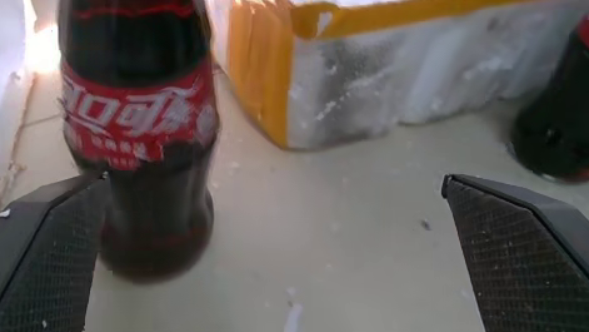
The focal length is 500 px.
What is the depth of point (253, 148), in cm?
29.2
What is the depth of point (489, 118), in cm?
32.1
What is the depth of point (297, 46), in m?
0.23
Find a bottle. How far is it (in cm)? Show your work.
Pixel: (139, 99)
Edge pixels: (61, 67), (209, 60)
Apparent size = sqrt((209 - 61)**2 + (67 - 60)**2) = 148 px
True size ~ 5.0 cm
Depth = focal length * true size / apparent size = 500 * 5.0 / 148 = 16.9 cm
